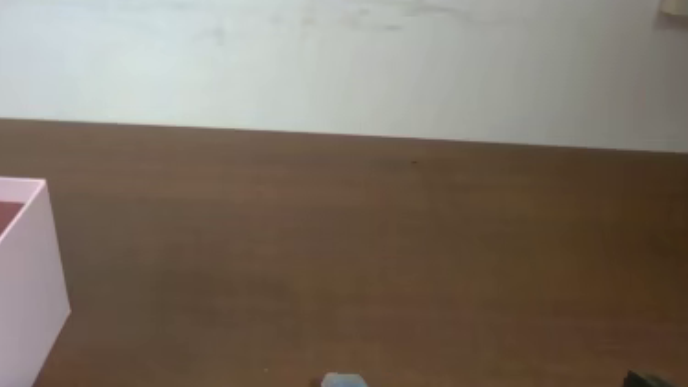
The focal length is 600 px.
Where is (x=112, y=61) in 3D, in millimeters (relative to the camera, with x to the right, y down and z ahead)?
(-234, -133, 582)

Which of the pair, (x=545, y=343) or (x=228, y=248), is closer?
(x=545, y=343)

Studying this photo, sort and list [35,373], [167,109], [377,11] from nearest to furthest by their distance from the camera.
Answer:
1. [35,373]
2. [377,11]
3. [167,109]

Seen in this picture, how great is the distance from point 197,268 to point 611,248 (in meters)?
0.321

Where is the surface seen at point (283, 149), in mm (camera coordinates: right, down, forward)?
(-62, -44, 593)

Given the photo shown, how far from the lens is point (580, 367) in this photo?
14.20 inches

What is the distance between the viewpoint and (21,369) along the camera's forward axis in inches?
11.39

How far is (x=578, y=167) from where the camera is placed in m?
0.616

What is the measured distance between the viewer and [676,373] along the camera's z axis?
1.198ft

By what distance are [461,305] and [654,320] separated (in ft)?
0.415

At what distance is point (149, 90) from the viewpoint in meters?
0.600

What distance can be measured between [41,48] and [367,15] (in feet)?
1.071

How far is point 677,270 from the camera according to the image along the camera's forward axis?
0.465 metres

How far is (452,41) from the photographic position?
59.4cm

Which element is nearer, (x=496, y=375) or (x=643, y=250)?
(x=496, y=375)

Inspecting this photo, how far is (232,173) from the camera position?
540mm

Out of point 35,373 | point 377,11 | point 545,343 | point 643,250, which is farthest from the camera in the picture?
point 377,11

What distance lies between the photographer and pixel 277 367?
33.5 centimetres

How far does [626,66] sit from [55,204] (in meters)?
0.553

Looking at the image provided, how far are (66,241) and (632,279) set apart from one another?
41.3 cm

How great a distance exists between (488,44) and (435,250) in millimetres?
245

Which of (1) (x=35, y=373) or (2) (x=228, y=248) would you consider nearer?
(1) (x=35, y=373)

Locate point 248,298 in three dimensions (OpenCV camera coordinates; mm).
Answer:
(-63, 69, 387)
